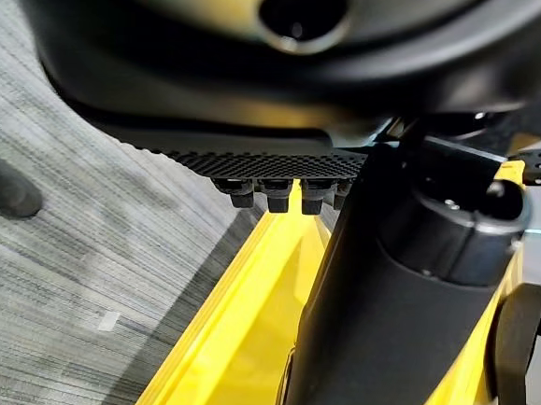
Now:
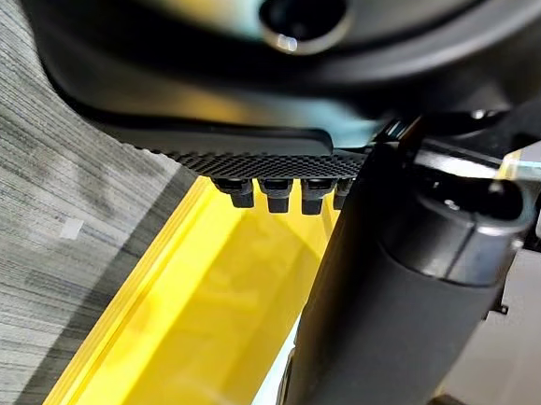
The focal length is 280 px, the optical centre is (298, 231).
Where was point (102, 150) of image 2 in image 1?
[142, 250]
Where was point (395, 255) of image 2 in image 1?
on the gripper
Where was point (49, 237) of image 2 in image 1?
[88, 330]
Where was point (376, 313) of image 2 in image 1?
on the gripper
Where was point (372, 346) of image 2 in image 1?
on the gripper
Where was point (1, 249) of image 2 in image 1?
[45, 345]
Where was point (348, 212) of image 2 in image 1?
on the gripper
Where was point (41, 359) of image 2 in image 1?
out of view
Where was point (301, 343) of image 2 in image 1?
on the gripper
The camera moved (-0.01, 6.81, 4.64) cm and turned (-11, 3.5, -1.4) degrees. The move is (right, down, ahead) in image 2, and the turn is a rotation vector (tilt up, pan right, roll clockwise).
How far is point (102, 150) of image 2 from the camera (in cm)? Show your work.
In image 1: (142, 250)
Lens distortion: small
With the camera's turn undone = (142, 250) rotated by (11, -3.5, 1.4) degrees = (118, 191)
Parallax in y = 191 - 150 = 41 px
Pixels from centre = 191 - 231 = -40 px
Depth = (focal length * move down - pixels from centre * move ahead) / parallax = (280 * 6.81 - (-40) * 4.64) / 41 = (1906.8 - (-185.6)) / 41 = 2092.4 / 41 = 51.0 cm
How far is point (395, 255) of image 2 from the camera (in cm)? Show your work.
In image 1: it moves with the camera, so can't triangulate
Estimated depth: about 5.6 cm
